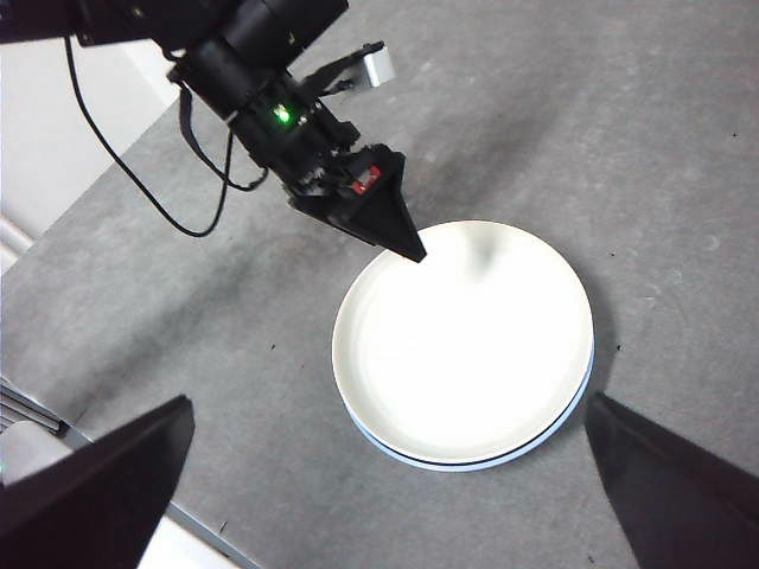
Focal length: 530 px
- Compared with panning right, does panning the camera left carry less or more chance of the black arm mount blocking the middle of the view?
- more
- Would moving the gripper left in the camera's view bring it closer to the black arm mount?
- yes
